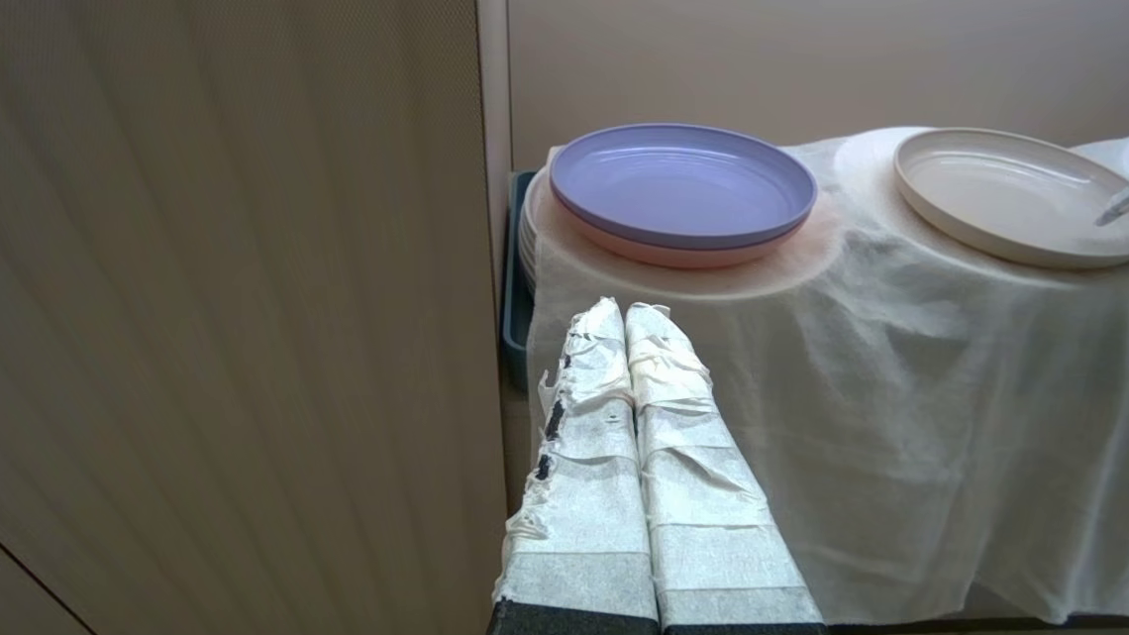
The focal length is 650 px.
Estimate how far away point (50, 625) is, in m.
0.597
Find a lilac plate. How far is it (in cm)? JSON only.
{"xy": [684, 186], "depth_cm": 50.2}
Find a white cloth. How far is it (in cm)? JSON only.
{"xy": [958, 389], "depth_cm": 44.5}
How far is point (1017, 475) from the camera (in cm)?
47.9
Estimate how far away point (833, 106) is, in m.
0.673
